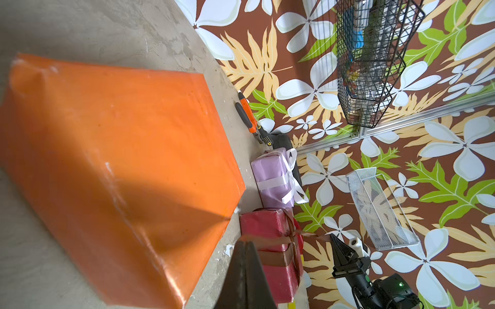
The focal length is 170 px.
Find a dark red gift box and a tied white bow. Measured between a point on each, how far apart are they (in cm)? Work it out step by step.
Dark red gift box: pixel (267, 222), depth ≈ 31.0 cm
Tied white bow: pixel (287, 178), depth ≈ 46.2 cm
Difference across the image ≈ 9.0 cm
Depth difference = 46.2 − 31.0 = 15.2 cm
Straight-line distance = √(difference across the image² + depth difference²) = √(9.0² + 15.2²) = 17.7 cm
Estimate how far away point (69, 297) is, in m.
0.112
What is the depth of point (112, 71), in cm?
9.3
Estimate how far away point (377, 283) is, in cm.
47.7
